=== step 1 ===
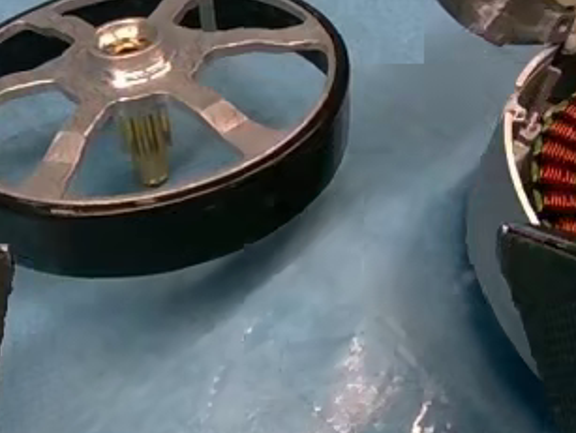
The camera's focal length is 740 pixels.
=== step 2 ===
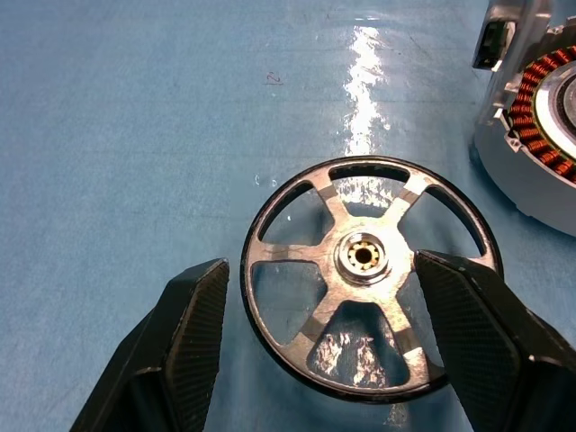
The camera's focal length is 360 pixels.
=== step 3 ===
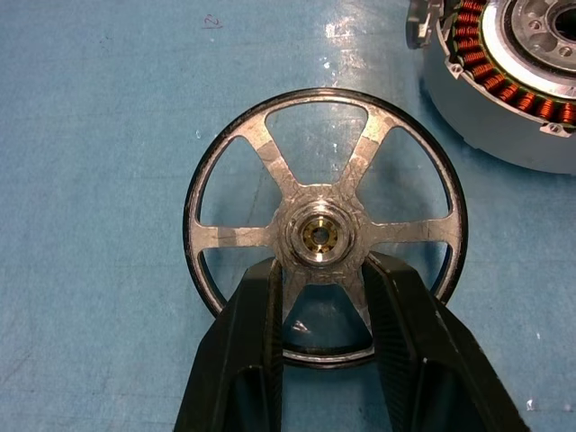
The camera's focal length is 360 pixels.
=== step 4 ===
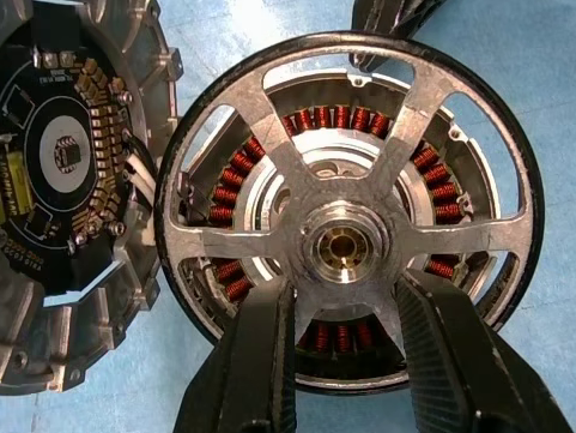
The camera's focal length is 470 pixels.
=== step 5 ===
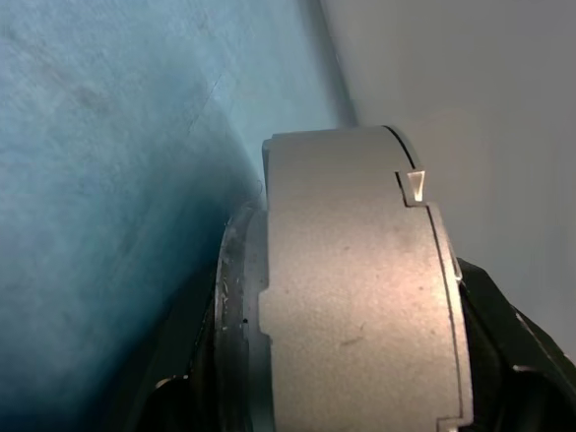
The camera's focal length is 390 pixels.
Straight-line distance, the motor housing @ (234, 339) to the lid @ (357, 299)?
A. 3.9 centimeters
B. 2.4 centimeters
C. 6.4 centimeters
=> B
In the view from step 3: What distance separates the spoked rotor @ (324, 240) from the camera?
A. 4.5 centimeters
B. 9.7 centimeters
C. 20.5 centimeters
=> B
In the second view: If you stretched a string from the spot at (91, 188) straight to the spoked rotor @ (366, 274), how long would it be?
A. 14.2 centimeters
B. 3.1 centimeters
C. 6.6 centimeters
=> A
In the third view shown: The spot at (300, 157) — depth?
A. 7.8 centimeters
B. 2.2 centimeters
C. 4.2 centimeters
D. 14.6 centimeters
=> D
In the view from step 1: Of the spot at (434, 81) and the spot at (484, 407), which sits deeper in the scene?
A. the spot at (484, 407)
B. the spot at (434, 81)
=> B
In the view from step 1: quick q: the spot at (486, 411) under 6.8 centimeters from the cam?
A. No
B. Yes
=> A
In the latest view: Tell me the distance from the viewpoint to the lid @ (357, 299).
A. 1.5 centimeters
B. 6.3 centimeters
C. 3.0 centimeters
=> B
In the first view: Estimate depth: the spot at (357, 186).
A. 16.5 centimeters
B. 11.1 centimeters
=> A
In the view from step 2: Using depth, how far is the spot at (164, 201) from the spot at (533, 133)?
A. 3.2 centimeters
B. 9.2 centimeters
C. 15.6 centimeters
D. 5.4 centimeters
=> C
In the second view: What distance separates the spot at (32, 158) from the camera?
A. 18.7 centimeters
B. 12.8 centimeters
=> A
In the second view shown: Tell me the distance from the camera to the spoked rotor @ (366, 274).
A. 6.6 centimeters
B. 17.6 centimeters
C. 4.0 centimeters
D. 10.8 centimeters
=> D
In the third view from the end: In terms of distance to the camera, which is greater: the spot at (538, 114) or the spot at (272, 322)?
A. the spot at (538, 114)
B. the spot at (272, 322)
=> A
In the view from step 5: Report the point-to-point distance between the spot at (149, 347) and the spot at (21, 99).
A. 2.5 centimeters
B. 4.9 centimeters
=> B
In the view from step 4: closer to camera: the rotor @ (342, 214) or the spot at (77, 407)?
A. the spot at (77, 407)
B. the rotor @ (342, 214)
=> B
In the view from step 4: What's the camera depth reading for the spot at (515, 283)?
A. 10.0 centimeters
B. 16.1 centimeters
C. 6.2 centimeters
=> A
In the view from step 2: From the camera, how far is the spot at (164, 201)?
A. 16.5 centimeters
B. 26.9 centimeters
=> A
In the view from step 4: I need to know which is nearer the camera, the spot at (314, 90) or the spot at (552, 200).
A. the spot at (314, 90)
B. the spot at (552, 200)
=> A
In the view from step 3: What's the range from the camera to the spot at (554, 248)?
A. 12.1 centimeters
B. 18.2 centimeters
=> A
